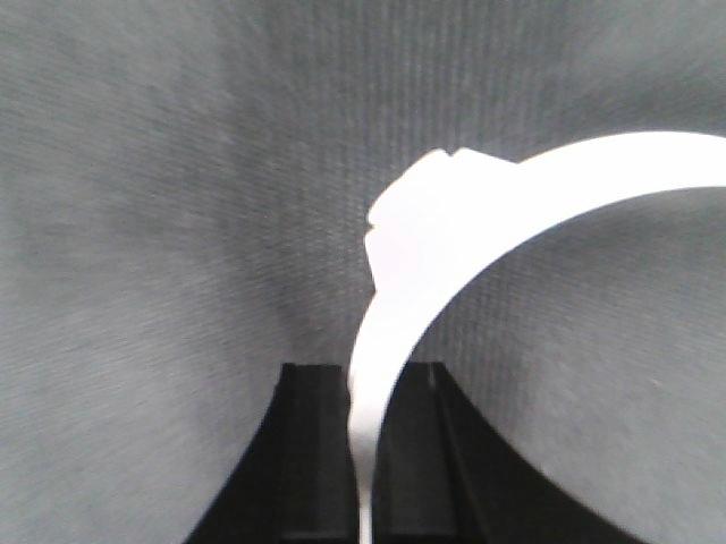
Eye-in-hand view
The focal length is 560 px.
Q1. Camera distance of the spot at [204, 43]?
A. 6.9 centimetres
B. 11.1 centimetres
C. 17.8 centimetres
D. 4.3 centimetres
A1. B.

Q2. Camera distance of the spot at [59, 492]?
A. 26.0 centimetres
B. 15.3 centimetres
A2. B.

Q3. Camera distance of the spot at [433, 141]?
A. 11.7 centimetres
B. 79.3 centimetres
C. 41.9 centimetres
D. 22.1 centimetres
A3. A.

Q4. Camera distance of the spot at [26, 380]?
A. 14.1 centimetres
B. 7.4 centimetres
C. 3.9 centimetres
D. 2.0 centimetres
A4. A.

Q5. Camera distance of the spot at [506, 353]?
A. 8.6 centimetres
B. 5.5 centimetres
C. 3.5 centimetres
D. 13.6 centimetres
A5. D.

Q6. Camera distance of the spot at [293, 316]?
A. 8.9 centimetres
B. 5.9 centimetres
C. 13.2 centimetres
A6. C.

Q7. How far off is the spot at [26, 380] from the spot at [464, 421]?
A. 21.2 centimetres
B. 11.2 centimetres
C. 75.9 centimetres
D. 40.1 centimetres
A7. B.

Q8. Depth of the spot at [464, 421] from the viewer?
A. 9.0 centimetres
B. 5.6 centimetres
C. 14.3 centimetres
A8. A.

